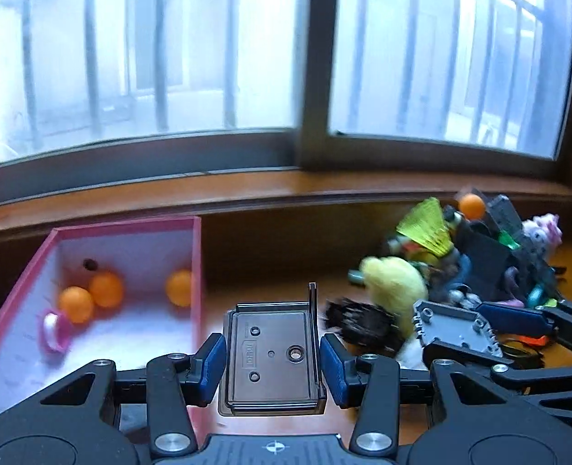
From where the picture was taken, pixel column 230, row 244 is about 386 millimetres away.
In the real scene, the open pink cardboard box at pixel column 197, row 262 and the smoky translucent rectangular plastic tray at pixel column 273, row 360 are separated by 146 millimetres, point to point.
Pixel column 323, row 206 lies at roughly 404 millimetres from the camera.
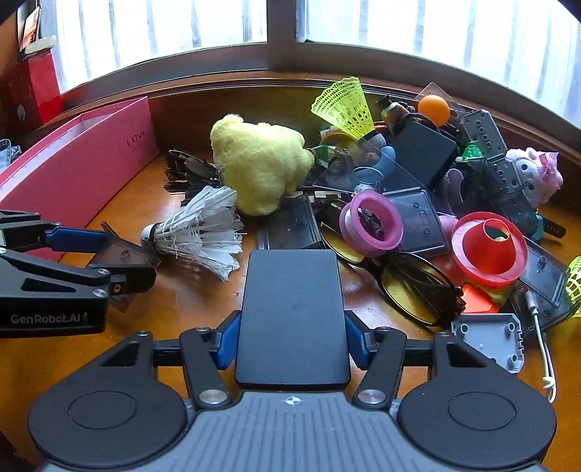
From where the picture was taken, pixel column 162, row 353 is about 79 millimetres away.
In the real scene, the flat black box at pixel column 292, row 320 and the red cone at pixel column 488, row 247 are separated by 152 millimetres, point to point.
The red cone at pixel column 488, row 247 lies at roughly 161 millimetres from the camera.
